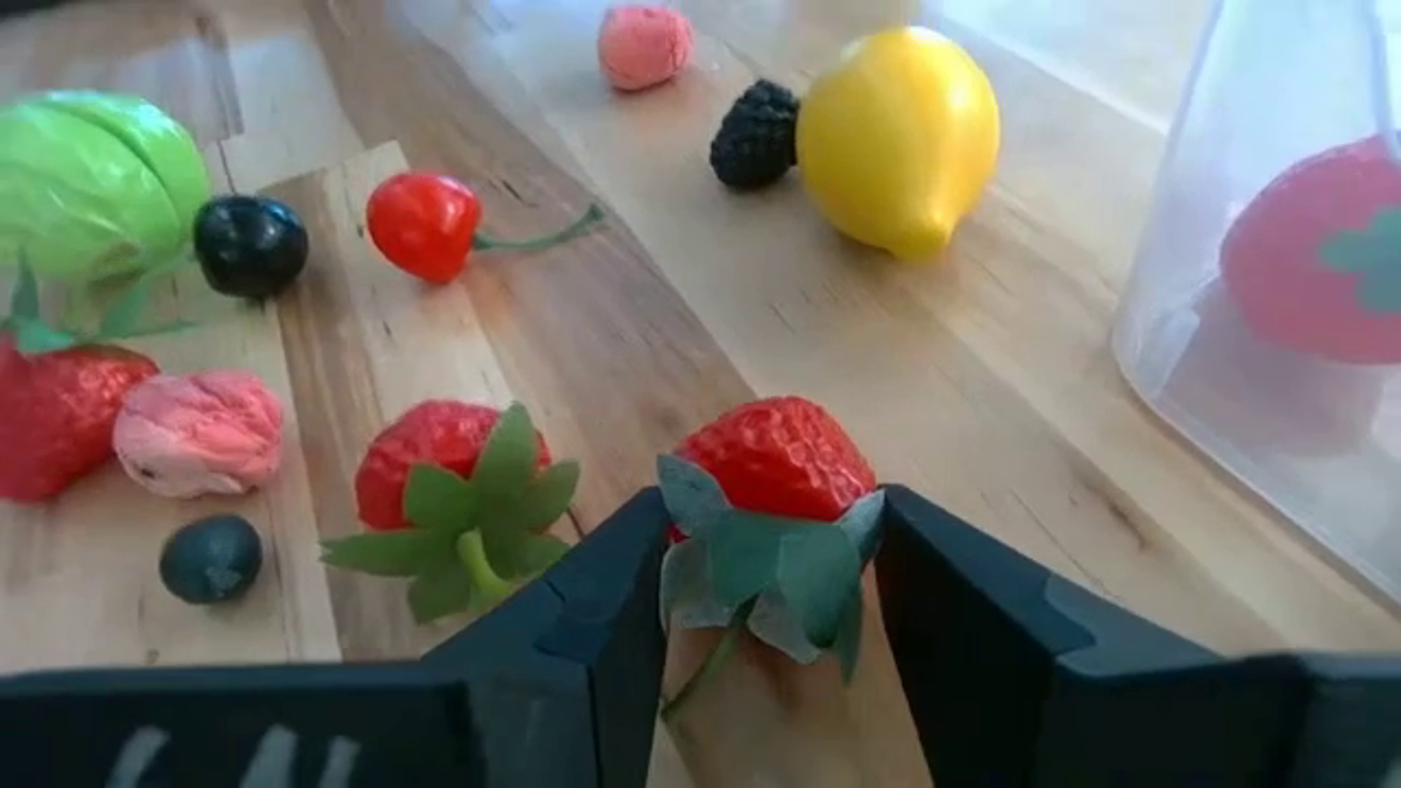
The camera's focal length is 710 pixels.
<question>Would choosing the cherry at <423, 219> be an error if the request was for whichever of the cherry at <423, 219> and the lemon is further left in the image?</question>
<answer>no</answer>
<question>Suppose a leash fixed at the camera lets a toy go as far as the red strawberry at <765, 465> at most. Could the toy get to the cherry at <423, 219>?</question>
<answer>no</answer>
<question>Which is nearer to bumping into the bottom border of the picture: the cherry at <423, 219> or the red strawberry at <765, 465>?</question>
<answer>the red strawberry</answer>
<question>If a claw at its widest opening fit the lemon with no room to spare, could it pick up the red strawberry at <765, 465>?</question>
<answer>yes</answer>
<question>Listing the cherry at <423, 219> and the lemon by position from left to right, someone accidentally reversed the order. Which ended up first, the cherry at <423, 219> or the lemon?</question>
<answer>the lemon</answer>
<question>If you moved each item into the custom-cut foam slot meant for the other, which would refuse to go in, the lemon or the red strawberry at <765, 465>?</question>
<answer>the lemon</answer>
